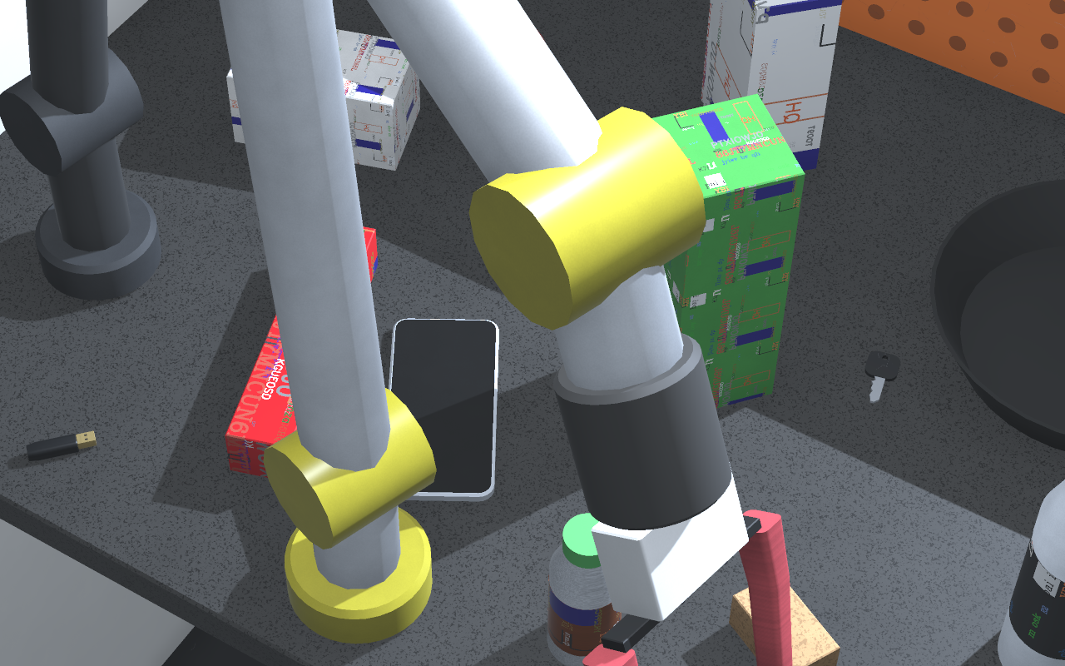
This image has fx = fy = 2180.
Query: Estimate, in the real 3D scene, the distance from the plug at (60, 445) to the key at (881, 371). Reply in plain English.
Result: It's about 0.55 m.
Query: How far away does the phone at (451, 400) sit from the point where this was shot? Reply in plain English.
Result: About 1.45 m from the camera.
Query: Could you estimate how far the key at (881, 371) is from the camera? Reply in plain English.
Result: It's 1.48 m away.
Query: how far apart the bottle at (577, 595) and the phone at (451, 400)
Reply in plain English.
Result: approx 0.23 m
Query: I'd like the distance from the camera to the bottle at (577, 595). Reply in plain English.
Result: It's about 1.27 m away.
